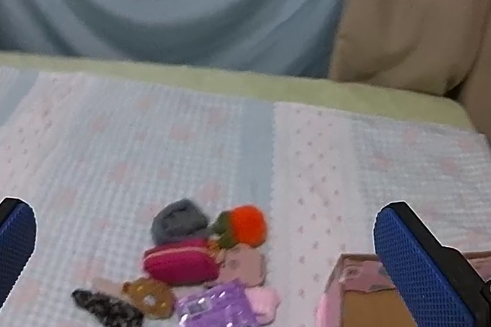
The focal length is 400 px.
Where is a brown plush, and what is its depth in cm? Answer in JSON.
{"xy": [149, 295], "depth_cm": 53.6}
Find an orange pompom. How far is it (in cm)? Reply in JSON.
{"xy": [246, 223], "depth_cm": 61.1}
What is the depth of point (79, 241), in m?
0.64
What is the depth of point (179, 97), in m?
1.02
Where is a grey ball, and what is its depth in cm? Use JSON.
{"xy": [179, 219], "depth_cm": 62.6}
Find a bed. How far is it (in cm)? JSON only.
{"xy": [10, 160], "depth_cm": 80.0}
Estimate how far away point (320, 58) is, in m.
1.11
